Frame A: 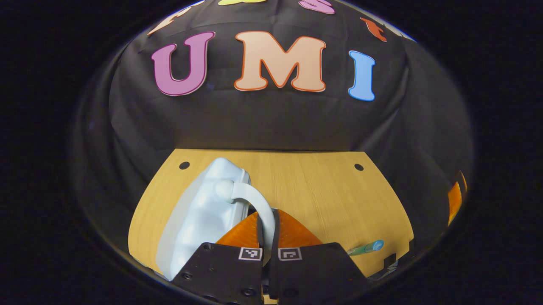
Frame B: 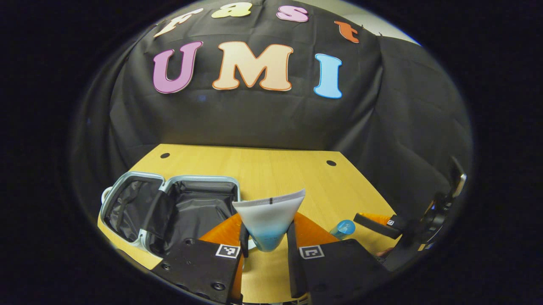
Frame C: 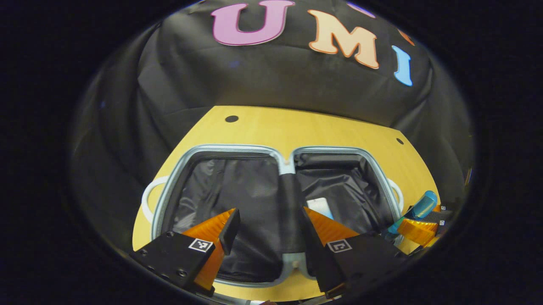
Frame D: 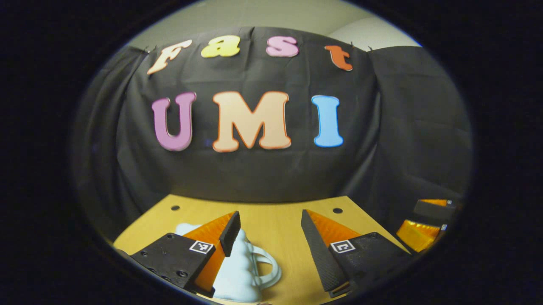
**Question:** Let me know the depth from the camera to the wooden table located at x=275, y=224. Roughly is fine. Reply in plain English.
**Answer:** In this image, the depth of the wooden table located at x=275, y=224 is roughly 0.45 m.

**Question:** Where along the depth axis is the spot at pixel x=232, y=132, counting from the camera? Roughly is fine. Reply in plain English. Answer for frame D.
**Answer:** The spot at pixel x=232, y=132 sits 0.52 m from the camera.

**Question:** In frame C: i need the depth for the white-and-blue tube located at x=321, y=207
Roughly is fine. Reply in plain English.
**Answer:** The distance between the lens and the white-and-blue tube located at x=321, y=207 is 0.25 m.

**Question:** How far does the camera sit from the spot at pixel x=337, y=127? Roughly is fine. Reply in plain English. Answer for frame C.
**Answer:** The spot at pixel x=337, y=127 appears at a camera distance of 0.52 m.

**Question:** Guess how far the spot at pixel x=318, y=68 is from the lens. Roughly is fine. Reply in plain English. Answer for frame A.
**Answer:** The camera's distance to the spot at pixel x=318, y=68 comes out to 0.35 m.

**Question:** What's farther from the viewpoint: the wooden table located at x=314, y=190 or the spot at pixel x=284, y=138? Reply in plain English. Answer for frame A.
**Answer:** Between the wooden table located at x=314, y=190 and the spot at pixel x=284, y=138, the greater distance from the camera belongs to the spot at pixel x=284, y=138.

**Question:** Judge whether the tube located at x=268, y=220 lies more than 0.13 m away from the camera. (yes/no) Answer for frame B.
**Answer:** No.

